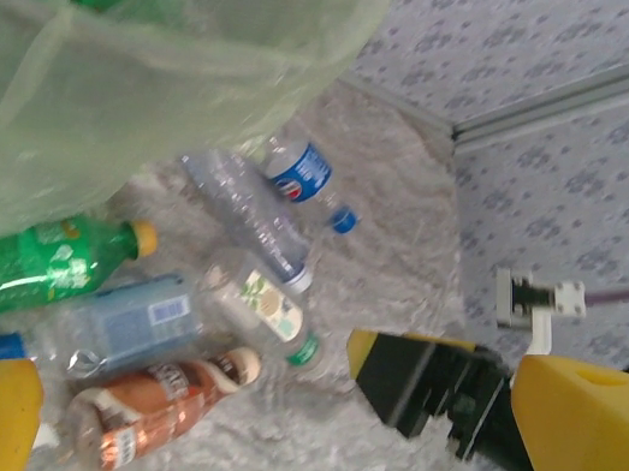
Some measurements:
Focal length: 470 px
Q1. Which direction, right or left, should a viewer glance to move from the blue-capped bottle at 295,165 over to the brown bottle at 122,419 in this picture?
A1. left

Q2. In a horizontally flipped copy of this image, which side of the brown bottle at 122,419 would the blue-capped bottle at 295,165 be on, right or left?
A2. left

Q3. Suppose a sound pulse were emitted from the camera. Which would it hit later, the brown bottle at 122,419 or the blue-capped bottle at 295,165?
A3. the blue-capped bottle

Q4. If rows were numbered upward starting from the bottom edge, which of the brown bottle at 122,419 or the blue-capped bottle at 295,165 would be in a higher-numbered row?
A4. the blue-capped bottle

